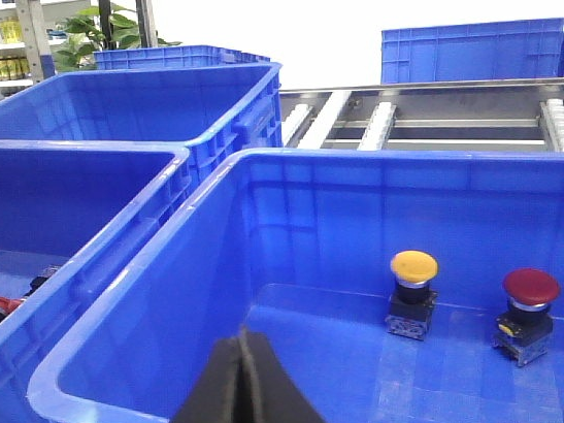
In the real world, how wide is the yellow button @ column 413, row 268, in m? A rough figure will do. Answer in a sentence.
The estimated width of the yellow button @ column 413, row 268 is 0.04 m.

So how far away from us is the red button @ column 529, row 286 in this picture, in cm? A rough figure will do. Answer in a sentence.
The depth of the red button @ column 529, row 286 is 38 cm.

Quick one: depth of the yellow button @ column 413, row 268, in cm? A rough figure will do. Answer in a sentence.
In this image, the depth of the yellow button @ column 413, row 268 is roughly 41 cm.

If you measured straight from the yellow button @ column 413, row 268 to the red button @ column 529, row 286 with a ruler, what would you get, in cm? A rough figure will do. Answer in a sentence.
The distance separating the yellow button @ column 413, row 268 and the red button @ column 529, row 286 is roughly 8 cm.

